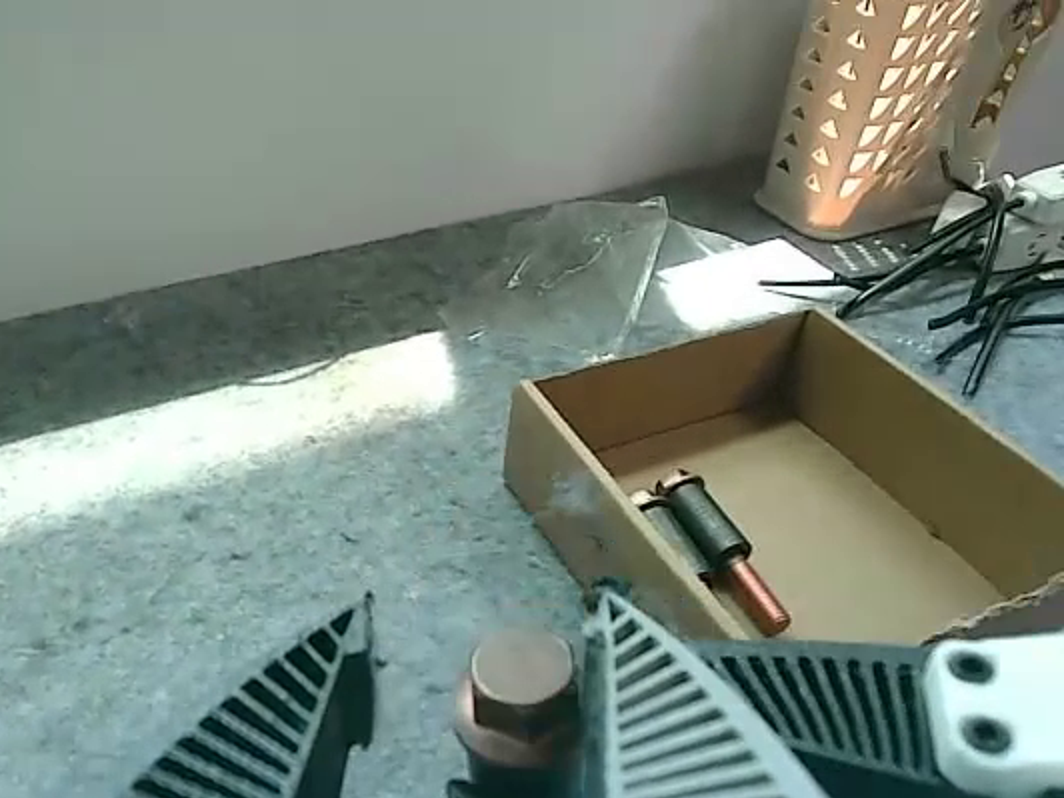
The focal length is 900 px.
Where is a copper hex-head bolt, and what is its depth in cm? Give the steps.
Pixel: (725, 545)
Endpoints: (672, 474), (783, 628)
Apparent size = √((783 − 672)² + (628 − 474)²) = 190 px
True size ≈ 7.2 cm
Depth = focal length × true size ÷ apparent size = 900 × 7.2 ÷ 190 = 34.1 cm
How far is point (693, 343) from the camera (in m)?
0.374
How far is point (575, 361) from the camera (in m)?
0.447
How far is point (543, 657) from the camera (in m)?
0.124
